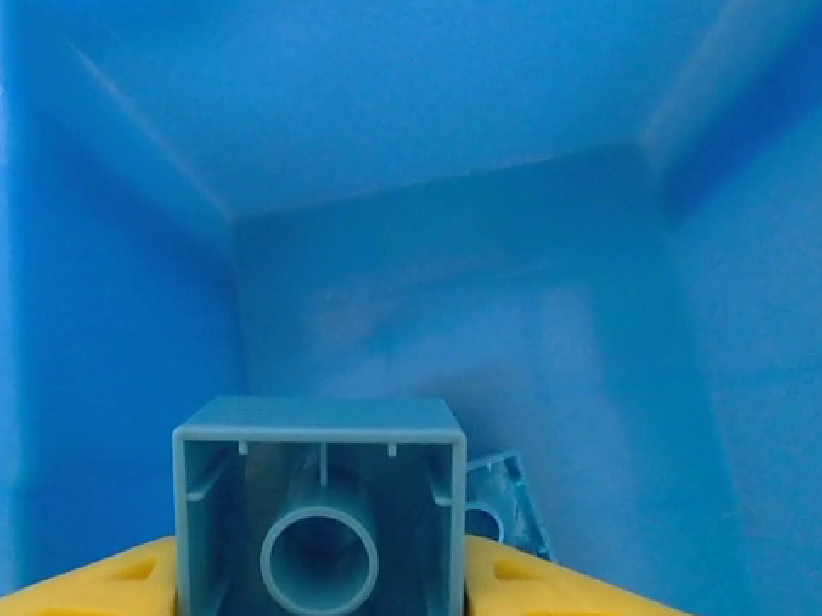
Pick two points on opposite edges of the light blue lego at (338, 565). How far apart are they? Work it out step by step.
Real size ≈ 3.1 cm
Opposite edges: (179, 565), (462, 565)
Apparent size = 462 - 179 = 283 px
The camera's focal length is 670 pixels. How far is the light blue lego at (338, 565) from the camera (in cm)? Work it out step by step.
Distance = focal length × real size / apparent size = 670 × 3.1 / 283 = 7.3 cm
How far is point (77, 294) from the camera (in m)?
0.12
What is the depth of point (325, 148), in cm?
17.5
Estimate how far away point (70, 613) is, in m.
0.07
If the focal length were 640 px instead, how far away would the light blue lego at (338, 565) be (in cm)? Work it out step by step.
Distance = focal length × real size / apparent size = 640 × 3.1 / 283 = 7.0 cm
